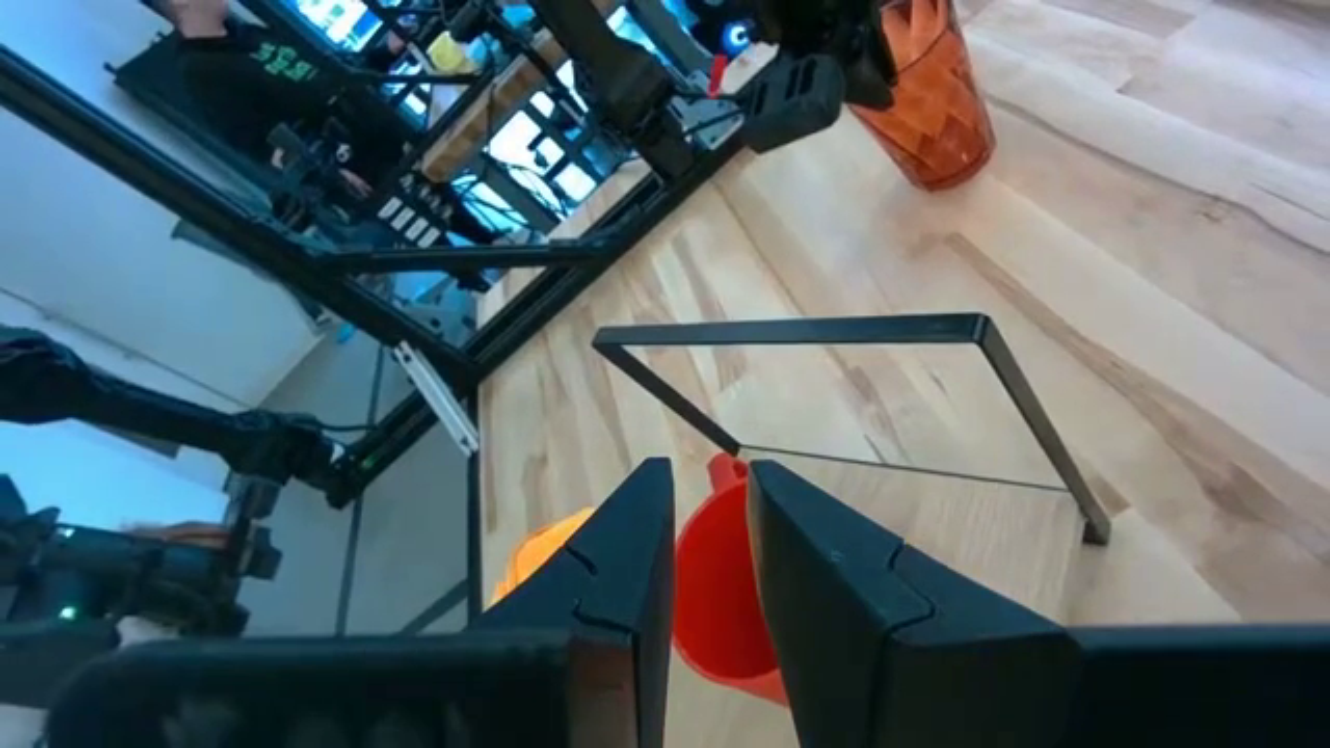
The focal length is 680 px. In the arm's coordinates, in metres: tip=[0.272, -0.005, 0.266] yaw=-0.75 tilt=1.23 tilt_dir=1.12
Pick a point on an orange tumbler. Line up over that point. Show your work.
Orange tumbler: at (936, 127)
Spot straight below the gripper: below the image
Offset right in the image ≈ 0.054 m
Offset up in the image ≈ 0.377 m
Image right, in the arm's axes = (cos(yaw), sin(yaw)) = (cos(-0.75), sin(-0.75)) = (0.732, -0.682)
Image up, in the arm's axes = (-sin(yaw), cos(yaw)) = (0.682, 0.732)
Move = offset right · image right + offset up · image up = 0.054 · (0.732, -0.682) + 0.377 · (0.682, 0.732) = (0.297, 0.239) m
Goal = tip + move = (0.272, -0.005) + (0.297, 0.239) = (0.569, 0.234) m
Length of the move = √(0.297² + 0.239²) = 0.381 m
Lined up before the move (within 0.02 m)? 0.381 ≥ 0.02, so no
